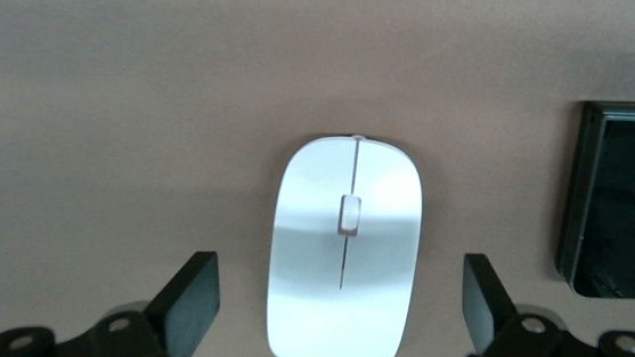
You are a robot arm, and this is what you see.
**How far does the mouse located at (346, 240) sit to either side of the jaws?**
0.2 cm to the right.

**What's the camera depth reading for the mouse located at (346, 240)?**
16.8 cm.

